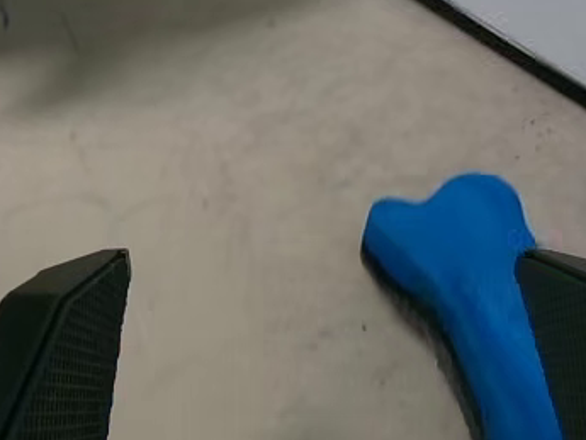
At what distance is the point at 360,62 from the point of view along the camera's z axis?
0.213m

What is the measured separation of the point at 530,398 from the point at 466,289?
0.084ft

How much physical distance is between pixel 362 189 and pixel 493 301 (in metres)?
0.053

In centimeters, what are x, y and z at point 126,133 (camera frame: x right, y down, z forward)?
(-4.9, -2.6, 19.4)

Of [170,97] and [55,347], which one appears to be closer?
[55,347]

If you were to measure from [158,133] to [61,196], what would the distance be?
0.034 metres

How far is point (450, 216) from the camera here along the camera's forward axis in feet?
0.512

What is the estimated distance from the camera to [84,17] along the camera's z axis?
23.2cm

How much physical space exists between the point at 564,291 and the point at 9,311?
0.070 meters

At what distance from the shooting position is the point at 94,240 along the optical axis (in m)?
0.169

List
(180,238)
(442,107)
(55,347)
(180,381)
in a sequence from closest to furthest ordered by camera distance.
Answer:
(55,347) → (180,381) → (180,238) → (442,107)

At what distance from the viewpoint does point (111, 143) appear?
0.192 metres

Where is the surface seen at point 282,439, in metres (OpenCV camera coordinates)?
(-0.002, 0.044, 0.137)

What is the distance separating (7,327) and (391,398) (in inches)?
3.64

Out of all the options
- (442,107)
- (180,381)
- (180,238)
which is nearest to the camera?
(180,381)

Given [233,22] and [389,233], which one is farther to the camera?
[233,22]

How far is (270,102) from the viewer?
0.664ft

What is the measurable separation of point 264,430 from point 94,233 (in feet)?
0.224

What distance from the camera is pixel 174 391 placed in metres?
0.143

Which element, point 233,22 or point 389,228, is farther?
point 233,22

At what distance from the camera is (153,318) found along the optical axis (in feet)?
0.508

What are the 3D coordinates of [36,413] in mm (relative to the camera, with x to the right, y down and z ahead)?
(-25, 19, 64)

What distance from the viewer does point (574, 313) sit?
0.290 feet
